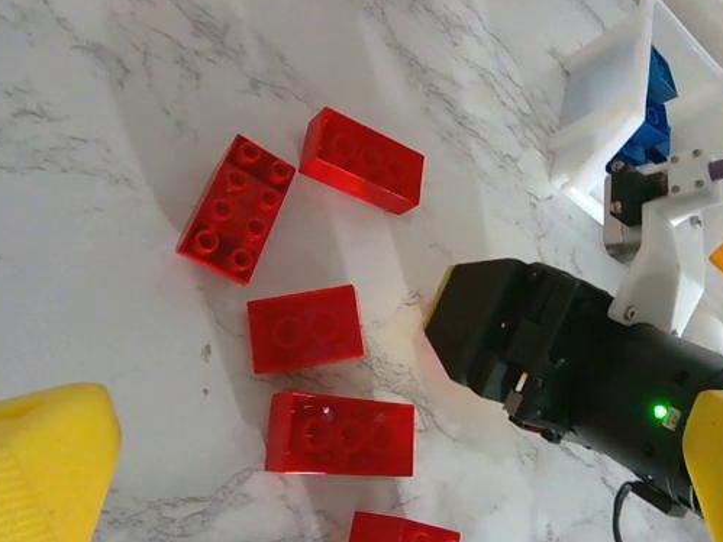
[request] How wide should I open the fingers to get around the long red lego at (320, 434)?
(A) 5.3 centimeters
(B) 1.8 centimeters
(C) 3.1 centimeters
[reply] C
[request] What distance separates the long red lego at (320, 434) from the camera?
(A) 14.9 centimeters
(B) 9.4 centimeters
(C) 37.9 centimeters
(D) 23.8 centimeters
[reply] D
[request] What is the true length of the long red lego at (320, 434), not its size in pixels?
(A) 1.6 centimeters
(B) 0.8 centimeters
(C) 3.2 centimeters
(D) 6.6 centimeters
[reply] D
